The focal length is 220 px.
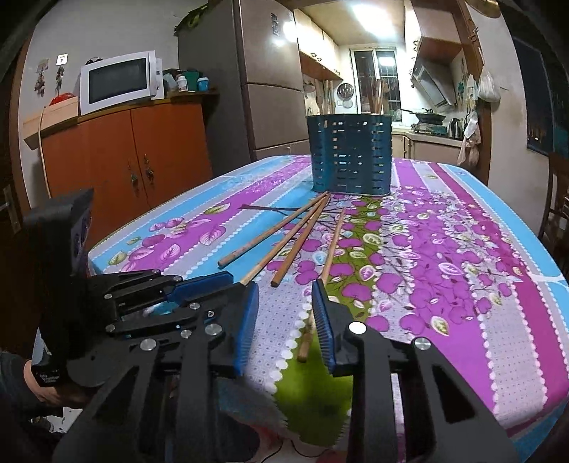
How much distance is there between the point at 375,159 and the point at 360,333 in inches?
12.48

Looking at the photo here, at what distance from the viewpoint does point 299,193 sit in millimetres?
399

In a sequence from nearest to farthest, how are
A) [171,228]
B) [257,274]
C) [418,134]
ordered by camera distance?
[257,274], [171,228], [418,134]

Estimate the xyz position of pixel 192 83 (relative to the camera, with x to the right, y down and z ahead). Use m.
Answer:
(-0.468, -0.763, 0.830)

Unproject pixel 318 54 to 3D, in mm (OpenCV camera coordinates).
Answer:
(385, -2096, 1864)

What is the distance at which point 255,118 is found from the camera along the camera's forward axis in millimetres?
953

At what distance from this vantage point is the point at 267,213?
331 mm

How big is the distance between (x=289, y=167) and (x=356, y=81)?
3388 millimetres

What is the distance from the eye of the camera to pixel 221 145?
43.85 inches

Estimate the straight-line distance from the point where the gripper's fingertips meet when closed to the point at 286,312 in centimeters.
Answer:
3.6

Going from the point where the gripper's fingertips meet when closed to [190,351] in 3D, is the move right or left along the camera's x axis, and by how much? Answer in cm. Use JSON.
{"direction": "left", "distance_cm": 3.3}

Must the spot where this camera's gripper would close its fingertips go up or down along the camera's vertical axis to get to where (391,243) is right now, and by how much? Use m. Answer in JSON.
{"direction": "up", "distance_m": 0.028}

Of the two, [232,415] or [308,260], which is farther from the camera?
[308,260]

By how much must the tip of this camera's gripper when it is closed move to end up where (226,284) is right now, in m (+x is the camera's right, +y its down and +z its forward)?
(-0.052, 0.006, 0.054)

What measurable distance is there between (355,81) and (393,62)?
2.636ft

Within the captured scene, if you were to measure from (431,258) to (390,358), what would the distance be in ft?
0.56

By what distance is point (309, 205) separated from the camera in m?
0.33

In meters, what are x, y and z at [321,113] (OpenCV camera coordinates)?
(0.572, -1.940, 3.043)

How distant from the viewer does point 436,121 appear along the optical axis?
63.29 inches

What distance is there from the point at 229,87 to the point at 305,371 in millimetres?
1194

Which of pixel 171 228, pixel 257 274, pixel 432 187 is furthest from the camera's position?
pixel 432 187

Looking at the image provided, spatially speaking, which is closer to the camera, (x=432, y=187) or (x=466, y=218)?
(x=466, y=218)

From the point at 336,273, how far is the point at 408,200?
0.742 feet

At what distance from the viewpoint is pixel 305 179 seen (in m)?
0.49

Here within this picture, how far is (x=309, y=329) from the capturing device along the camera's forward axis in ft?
0.46

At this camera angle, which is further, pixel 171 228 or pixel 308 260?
pixel 171 228

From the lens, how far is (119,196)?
0.68 meters
